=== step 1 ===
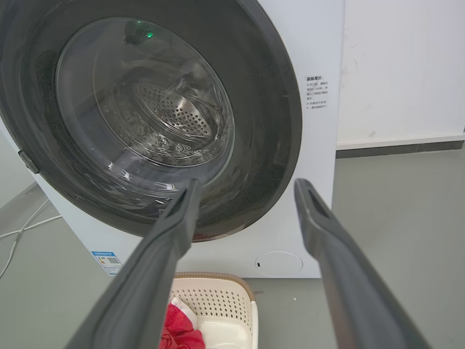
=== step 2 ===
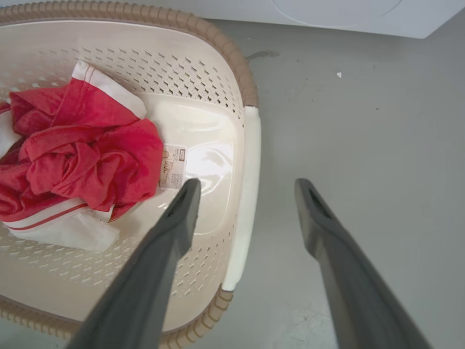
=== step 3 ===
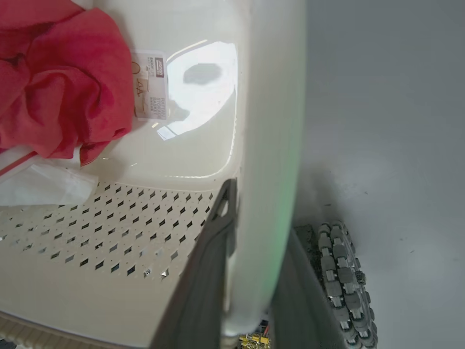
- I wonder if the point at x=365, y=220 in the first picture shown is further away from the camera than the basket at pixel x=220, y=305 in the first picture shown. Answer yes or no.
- yes
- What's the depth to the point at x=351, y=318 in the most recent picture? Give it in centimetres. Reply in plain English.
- The distance between the lens and the point at x=351, y=318 in the most recent picture is 32.6cm.
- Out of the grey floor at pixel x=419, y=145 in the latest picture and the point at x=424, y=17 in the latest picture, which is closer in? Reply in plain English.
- Of the grey floor at pixel x=419, y=145 in the latest picture and the point at x=424, y=17 in the latest picture, the lower depth value goes to the point at x=424, y=17 in the latest picture.
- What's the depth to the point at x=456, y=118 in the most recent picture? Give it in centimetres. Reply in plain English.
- Measured from the camera, the point at x=456, y=118 in the most recent picture is 34.0cm away.
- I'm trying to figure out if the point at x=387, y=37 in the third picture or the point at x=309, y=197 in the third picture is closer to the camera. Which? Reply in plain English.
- In the depth comparison of the point at x=387, y=37 in the third picture and the point at x=309, y=197 in the third picture, the closer one is the point at x=387, y=37 in the third picture.
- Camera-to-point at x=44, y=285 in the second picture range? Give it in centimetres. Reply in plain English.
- The distance between the lens and the point at x=44, y=285 in the second picture is 24.3cm.
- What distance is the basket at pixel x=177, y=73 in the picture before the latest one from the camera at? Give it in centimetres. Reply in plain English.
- The camera sees the basket at pixel x=177, y=73 in the picture before the latest one at a depth of 25.9cm.
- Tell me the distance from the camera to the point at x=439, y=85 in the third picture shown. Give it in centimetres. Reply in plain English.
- The point at x=439, y=85 in the third picture shown is at a depth of 32.7cm.
